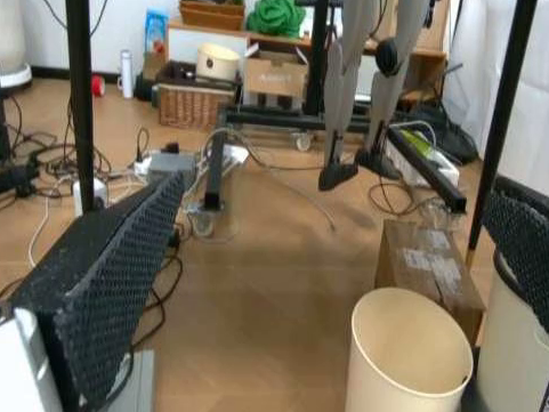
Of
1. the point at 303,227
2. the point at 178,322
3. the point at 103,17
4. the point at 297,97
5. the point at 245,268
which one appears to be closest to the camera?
the point at 178,322

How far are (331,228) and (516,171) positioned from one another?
1.004 metres

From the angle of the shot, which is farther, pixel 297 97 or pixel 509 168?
pixel 297 97

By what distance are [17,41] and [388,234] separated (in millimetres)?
2257

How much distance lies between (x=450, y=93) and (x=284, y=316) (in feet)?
6.006

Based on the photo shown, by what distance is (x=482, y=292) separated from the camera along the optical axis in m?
1.187

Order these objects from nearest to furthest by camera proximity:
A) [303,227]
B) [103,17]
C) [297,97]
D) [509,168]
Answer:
[303,227], [509,168], [297,97], [103,17]

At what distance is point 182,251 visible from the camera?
1.264 metres

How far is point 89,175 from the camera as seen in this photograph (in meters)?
1.037

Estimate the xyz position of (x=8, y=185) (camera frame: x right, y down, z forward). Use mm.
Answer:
(-989, -60, 1454)

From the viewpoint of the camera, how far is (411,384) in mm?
798

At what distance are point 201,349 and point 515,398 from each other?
699mm

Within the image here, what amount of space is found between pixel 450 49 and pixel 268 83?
1230mm

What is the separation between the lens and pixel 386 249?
104.5 centimetres

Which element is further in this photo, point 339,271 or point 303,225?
point 303,225

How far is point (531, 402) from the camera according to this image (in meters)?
0.524

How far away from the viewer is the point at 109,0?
2420 millimetres

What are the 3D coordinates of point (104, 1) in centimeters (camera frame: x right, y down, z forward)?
(-108.5, -98.4, 240.5)

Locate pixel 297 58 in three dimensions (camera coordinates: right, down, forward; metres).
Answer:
(0.143, -0.663, 2.183)

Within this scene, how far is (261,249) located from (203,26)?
130.9cm

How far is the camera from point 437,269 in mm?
944

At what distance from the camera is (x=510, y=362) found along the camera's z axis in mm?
542
